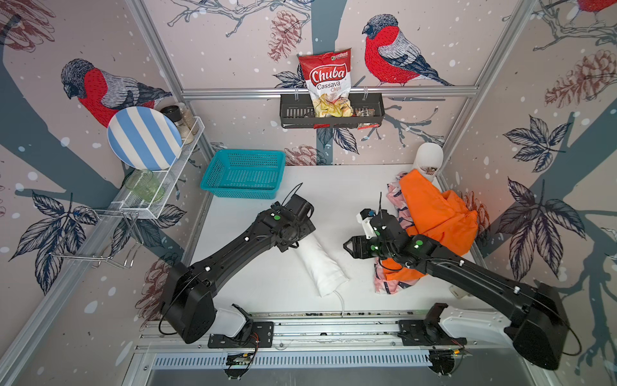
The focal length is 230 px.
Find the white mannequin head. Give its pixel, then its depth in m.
(429, 157), 1.123 m
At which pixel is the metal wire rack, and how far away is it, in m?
(114, 236), 0.671 m
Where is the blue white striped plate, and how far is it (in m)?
(147, 139), 0.745 m
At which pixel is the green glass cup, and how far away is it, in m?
(143, 183), 0.718 m
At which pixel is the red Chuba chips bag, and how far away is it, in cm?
(327, 75), 81.1 cm
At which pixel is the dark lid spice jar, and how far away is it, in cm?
(173, 111), 80.5 cm
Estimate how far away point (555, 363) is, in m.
0.40
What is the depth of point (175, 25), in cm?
78.6
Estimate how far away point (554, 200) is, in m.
0.68
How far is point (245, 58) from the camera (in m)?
0.88
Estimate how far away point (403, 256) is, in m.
0.57
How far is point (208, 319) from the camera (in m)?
0.44
